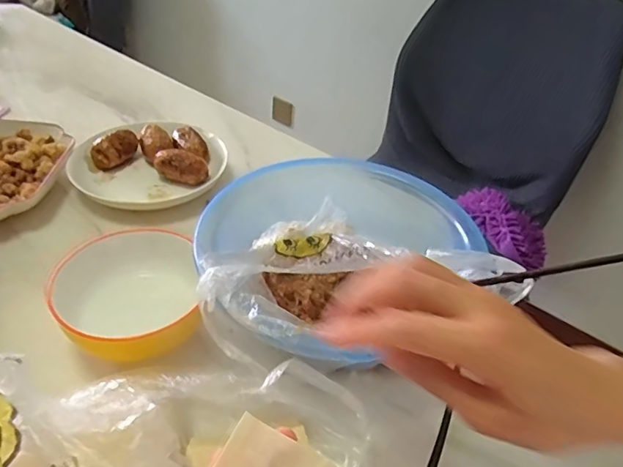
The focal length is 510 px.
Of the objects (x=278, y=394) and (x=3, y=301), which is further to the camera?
(x=3, y=301)

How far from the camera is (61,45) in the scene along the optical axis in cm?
87.3

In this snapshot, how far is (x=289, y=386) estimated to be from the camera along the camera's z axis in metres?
0.349

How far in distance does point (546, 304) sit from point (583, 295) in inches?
5.63

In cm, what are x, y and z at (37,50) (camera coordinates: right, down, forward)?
(-46.8, -31.4, 86.6)

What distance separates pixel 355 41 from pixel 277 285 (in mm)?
1296

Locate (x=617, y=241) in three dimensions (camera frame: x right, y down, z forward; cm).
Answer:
(93.1, 2.6, 154.0)

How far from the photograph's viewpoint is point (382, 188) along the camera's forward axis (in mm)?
597

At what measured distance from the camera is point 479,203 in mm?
1137

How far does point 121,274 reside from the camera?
434mm

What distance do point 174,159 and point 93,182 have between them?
9.7cm

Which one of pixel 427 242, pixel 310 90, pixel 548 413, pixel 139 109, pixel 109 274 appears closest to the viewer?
pixel 548 413

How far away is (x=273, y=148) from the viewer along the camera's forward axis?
2.307 feet

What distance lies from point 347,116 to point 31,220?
4.290 feet

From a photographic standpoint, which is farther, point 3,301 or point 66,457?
point 3,301

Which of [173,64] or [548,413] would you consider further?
[173,64]

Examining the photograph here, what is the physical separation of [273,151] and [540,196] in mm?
756

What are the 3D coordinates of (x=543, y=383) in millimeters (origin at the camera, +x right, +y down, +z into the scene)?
(111, 72, 243)

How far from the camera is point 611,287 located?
1.566 meters

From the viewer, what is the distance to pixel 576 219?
1515 millimetres

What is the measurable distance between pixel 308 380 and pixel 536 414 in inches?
6.09

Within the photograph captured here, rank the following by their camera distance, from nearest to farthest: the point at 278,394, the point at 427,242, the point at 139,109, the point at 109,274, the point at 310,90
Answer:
1. the point at 278,394
2. the point at 109,274
3. the point at 427,242
4. the point at 139,109
5. the point at 310,90

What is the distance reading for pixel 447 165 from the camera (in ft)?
4.159
